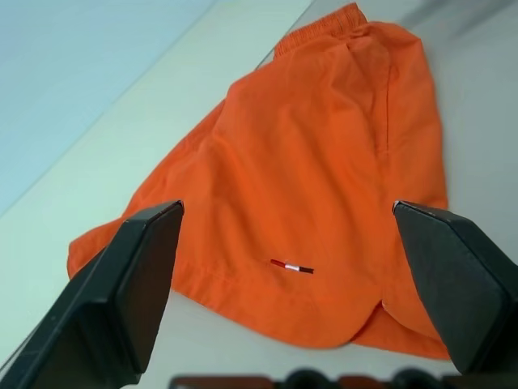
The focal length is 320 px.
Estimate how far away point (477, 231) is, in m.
0.073
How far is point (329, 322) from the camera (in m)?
0.185
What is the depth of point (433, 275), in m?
0.082
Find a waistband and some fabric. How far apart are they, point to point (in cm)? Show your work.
Waistband: at (341, 22), depth ≈ 33.4 cm
Fabric: at (292, 173), depth ≈ 27.1 cm
Offset across the image ≈ 17.4 cm
Depth offset = 33.4 - 27.1 = 6.3 cm
Straight-line distance = sqrt(offset across the image^2 + depth offset^2) = sqrt(17.4^2 + 6.3^2) = 18.5 cm
